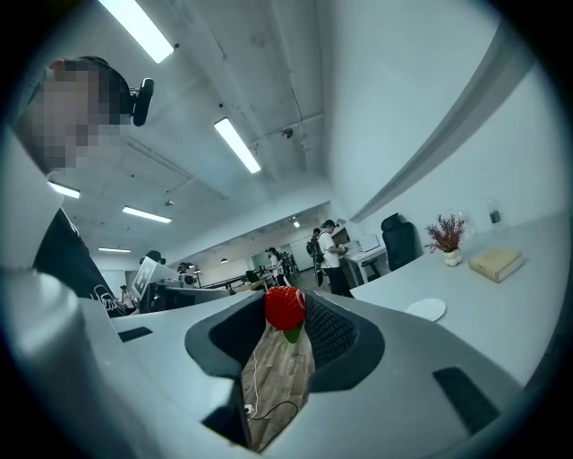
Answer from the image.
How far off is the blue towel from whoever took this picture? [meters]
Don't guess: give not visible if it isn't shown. not visible
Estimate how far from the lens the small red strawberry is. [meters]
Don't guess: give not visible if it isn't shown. Close to 0.10m.
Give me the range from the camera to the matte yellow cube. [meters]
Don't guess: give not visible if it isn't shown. not visible
